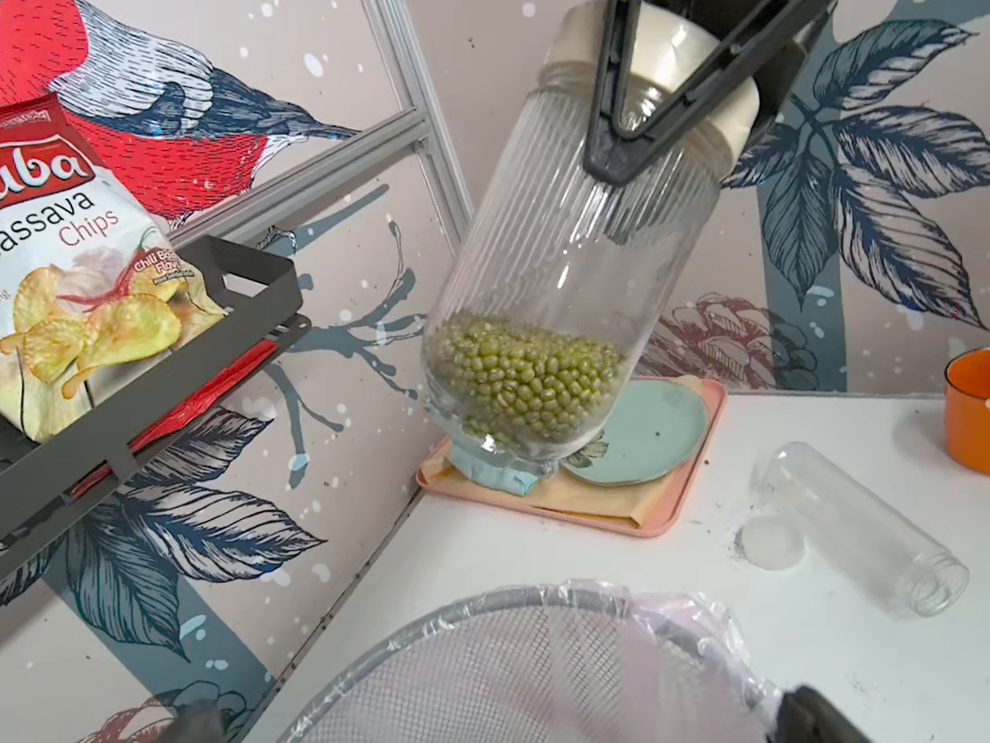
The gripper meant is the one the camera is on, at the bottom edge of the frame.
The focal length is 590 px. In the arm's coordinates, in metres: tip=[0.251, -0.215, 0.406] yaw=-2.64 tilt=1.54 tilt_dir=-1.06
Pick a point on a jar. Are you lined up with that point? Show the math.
Jar: at (573, 255)
Spot straight below the gripper: below the image
Error right in the image ≈ 0.037 m
Error up in the image ≈ 0.130 m
Image right, in the arm's axes = (cos(yaw), sin(yaw)) = (cos(-2.64), sin(-2.64)) = (-0.877, -0.481)
Image up, in the arm's axes = (-sin(yaw), cos(yaw)) = (0.481, -0.877)
Move = error right × image right + error up × image up = 0.037 × (-0.877, -0.481) + 0.130 × (0.481, -0.877) = (0.030, -0.132) m
Goal = tip + move = (0.251, -0.215) + (0.030, -0.132) = (0.281, -0.347) m
Distance to move = √(0.030² + (-0.132)²) = 0.135 m
Lined up (within 0.02 m)? 0.135 ≥ 0.02, so no
